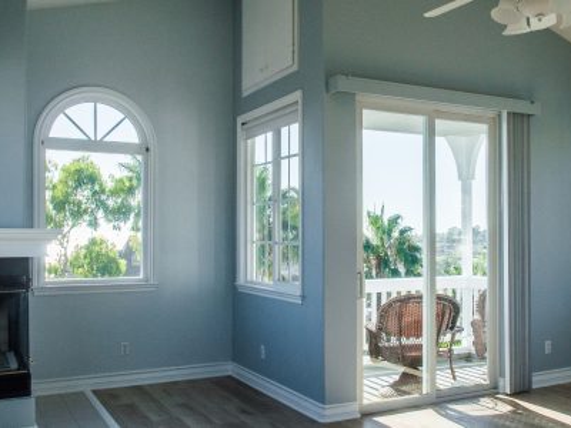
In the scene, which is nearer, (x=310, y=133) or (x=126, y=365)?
(x=310, y=133)

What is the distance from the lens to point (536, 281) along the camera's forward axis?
17.3 ft

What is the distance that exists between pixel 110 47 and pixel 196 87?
2.54 ft

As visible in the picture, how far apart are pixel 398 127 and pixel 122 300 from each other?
268cm

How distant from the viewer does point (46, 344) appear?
5238mm

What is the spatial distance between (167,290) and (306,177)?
1764mm

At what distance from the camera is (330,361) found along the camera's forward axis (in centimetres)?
442

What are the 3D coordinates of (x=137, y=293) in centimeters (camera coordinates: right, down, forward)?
(-123, 66, 555)

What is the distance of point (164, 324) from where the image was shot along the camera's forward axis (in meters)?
5.64

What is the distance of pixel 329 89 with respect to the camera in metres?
4.43

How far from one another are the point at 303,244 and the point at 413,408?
4.73 ft

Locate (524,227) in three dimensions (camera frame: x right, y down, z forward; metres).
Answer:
(1.96, 0.11, 5.18)

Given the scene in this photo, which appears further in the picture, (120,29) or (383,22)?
(120,29)

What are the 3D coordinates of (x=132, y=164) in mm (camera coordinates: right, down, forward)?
(-1294, -417, 5617)

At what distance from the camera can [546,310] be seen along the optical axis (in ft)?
17.5

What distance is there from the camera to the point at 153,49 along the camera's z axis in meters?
5.64

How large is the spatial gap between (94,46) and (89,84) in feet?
1.06

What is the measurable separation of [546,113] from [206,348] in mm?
3589

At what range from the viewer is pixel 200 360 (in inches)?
227

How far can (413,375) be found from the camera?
4.80m
